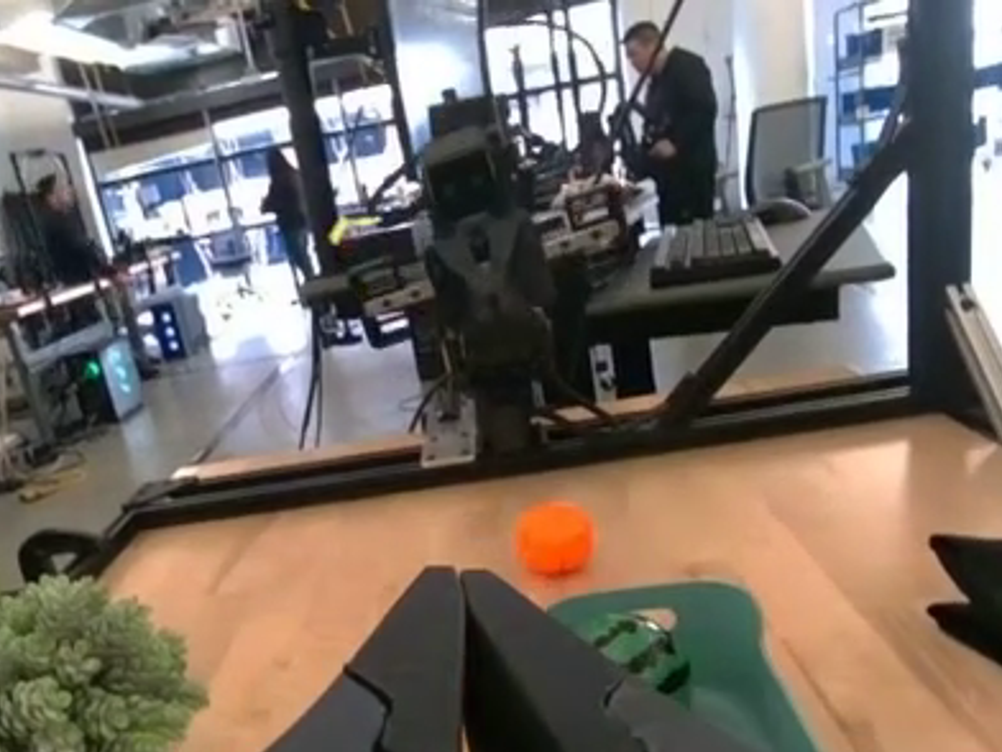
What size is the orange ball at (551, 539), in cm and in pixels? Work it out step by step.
True size ≈ 4.9 cm
Endpoints: (517, 539), (594, 539)
Apparent size = 594 - 517 = 77 px
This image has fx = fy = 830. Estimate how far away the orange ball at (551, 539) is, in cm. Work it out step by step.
Distance from the camera = focal length · true size / apparent size = 830 · 4.9 / 77 = 52.8 cm
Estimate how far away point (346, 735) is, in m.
0.064
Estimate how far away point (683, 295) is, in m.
1.010
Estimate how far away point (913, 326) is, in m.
0.667
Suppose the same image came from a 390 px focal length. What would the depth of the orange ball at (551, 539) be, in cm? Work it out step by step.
Distance from the camera = focal length · true size / apparent size = 390 · 4.9 / 77 = 24.8 cm
